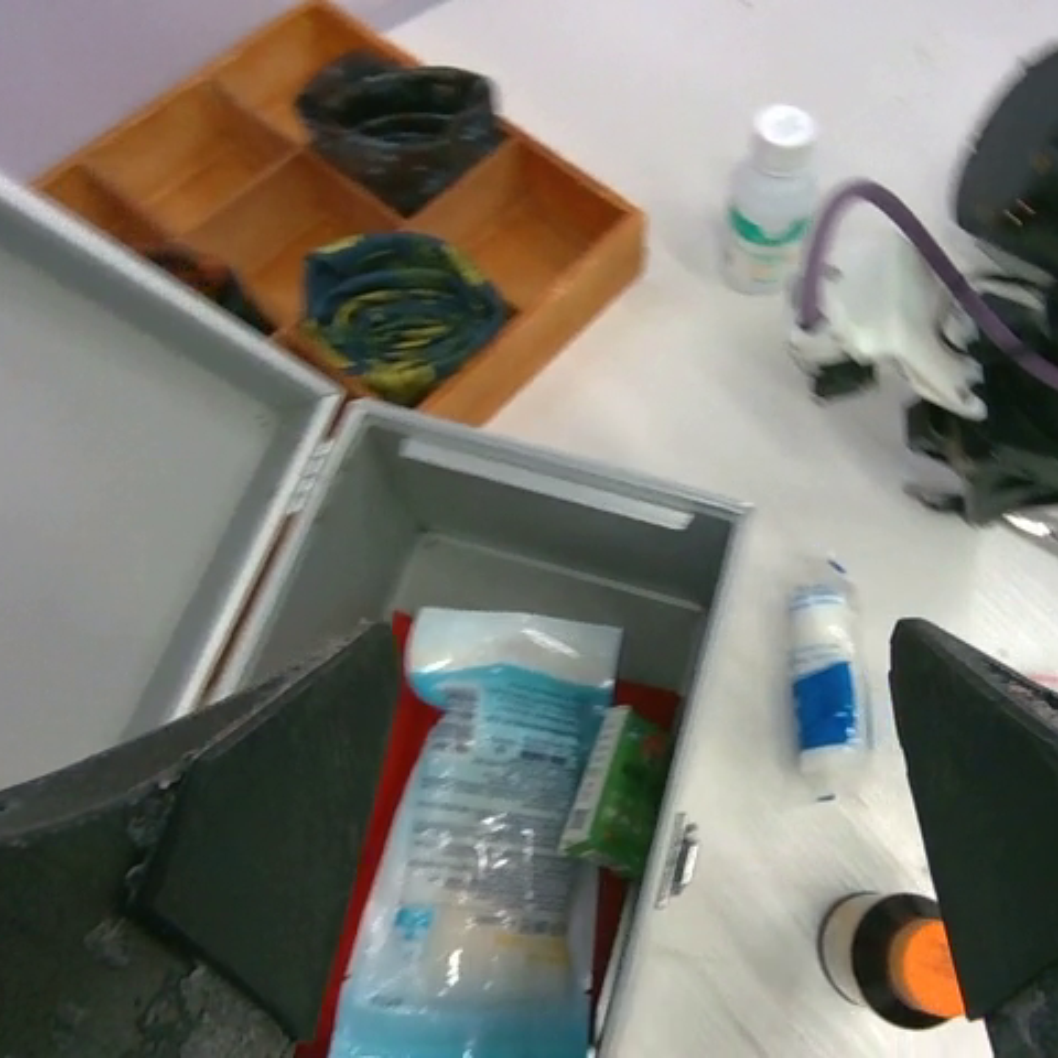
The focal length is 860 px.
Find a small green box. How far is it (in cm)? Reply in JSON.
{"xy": [611, 821], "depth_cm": 33.0}
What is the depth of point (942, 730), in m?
0.121
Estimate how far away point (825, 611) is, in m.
0.389
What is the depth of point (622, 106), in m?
0.549
